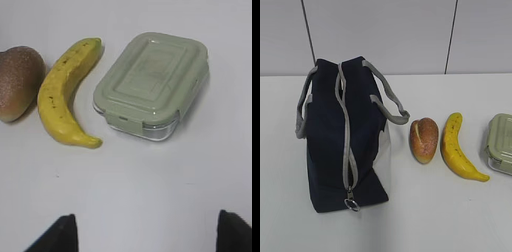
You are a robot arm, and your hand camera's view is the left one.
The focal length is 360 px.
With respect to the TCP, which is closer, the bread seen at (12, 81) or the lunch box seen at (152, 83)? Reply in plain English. The hand is nearer to either the bread seen at (12, 81) or the lunch box seen at (152, 83), and that one is the lunch box.
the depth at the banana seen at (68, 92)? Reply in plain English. As far as I can tell, the banana seen at (68, 92) is 47.4 cm from the camera.
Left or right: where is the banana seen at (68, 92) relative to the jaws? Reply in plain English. Horizontally, the banana seen at (68, 92) is offset from the gripper to the left.
